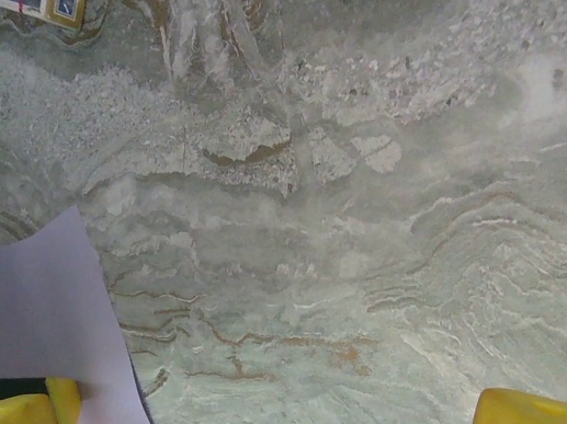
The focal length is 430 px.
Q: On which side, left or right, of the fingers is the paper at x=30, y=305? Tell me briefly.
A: The paper at x=30, y=305 is positioned to the gripper's left.
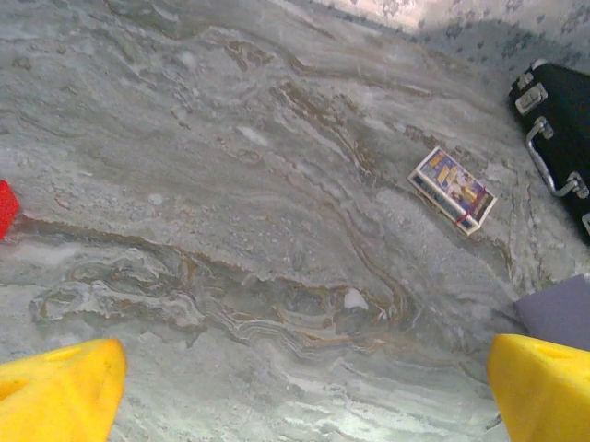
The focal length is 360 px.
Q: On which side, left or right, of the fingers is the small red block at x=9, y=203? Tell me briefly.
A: The small red block at x=9, y=203 is positioned to the gripper's left.
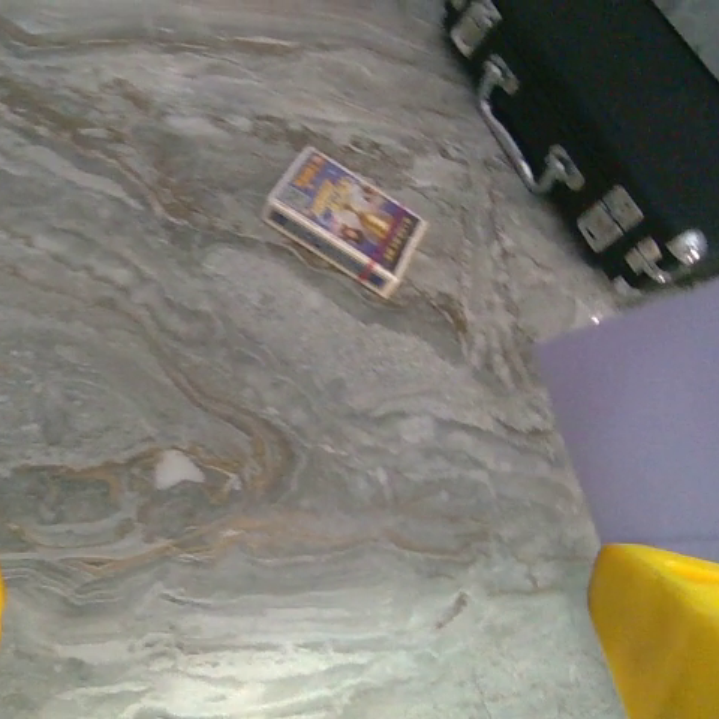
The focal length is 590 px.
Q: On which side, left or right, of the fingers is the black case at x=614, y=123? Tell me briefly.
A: The black case at x=614, y=123 is positioned to the gripper's right.
